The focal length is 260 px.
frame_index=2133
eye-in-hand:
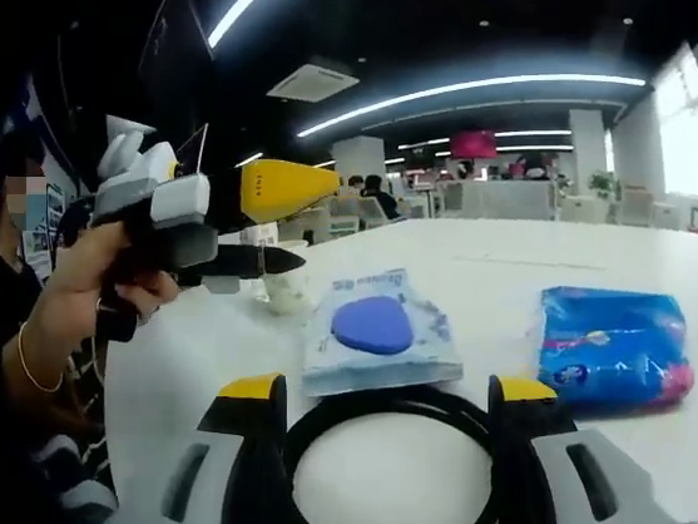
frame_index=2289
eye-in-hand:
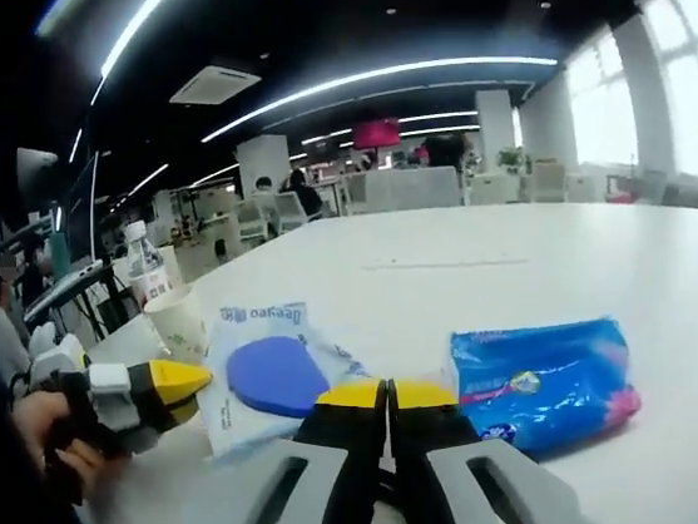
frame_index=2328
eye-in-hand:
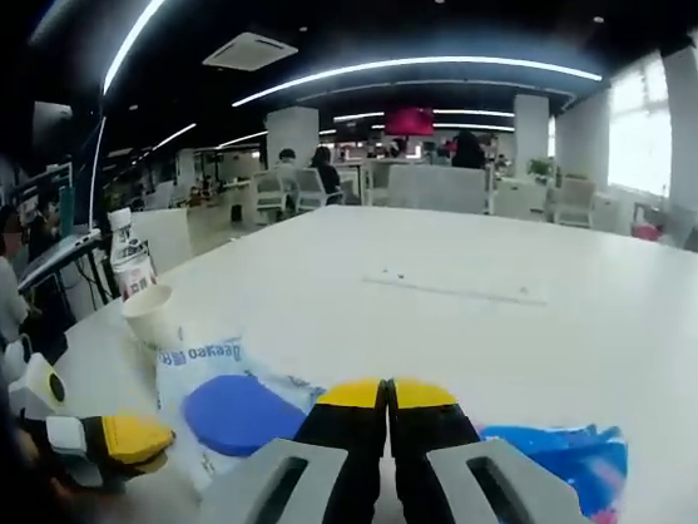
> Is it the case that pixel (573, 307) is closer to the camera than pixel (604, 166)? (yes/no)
Yes.
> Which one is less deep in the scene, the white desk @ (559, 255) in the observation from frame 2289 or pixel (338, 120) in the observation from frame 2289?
The white desk @ (559, 255) in the observation from frame 2289.
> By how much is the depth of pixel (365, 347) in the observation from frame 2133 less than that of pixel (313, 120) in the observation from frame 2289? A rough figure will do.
4504 millimetres.
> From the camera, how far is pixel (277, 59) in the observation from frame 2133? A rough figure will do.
Around 2426 millimetres.
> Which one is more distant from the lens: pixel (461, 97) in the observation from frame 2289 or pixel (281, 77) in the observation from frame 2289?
Pixel (461, 97) in the observation from frame 2289.
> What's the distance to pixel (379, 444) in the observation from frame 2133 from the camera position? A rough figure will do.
Around 130 millimetres.
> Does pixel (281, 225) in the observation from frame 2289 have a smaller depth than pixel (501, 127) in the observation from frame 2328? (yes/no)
Yes.
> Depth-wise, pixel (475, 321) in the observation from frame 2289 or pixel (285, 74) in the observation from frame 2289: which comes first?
Pixel (475, 321) in the observation from frame 2289.
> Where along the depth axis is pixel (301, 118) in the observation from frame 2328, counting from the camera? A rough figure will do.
Around 4434 millimetres.
